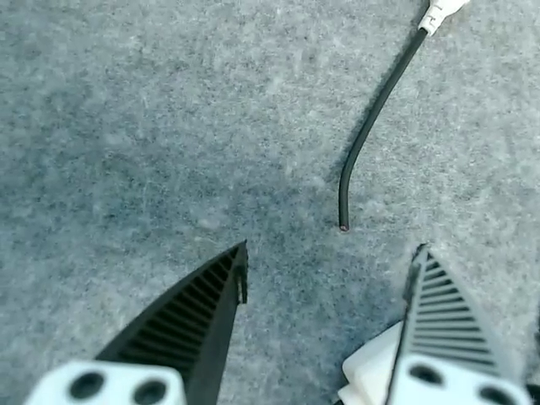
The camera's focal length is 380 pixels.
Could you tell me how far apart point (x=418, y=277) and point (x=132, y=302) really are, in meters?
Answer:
0.175 meters
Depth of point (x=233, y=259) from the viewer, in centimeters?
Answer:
12.7 centimeters
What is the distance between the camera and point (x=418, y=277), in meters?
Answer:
0.107 meters
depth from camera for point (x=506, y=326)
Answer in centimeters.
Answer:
16.4 centimeters
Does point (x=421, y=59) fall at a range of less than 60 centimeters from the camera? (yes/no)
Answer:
yes
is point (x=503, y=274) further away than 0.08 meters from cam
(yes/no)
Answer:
yes
